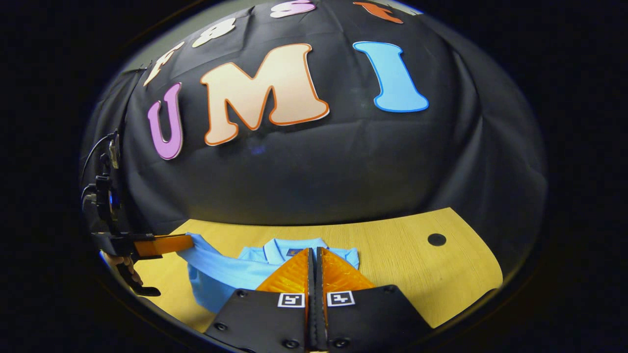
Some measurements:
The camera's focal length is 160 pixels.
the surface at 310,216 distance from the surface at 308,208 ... 3.4 centimeters
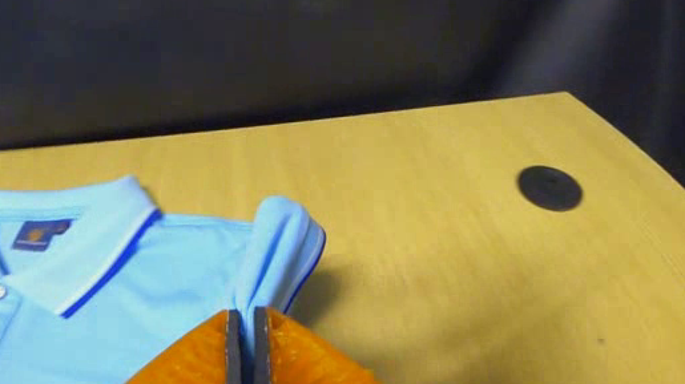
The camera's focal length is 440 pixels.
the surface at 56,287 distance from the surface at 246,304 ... 13.8 centimeters
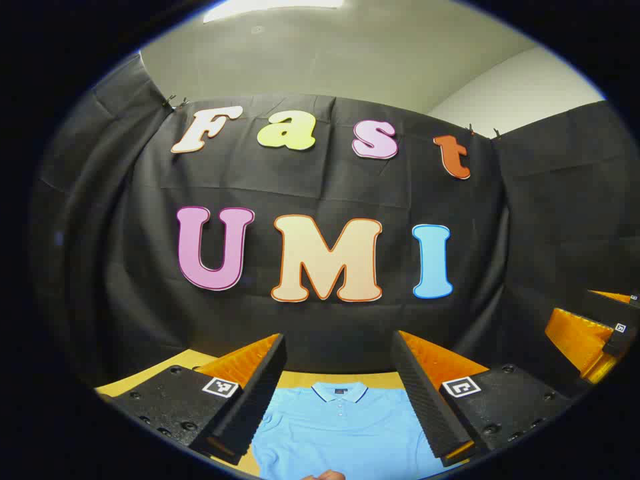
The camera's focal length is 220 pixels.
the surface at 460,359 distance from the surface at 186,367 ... 81.6 centimeters
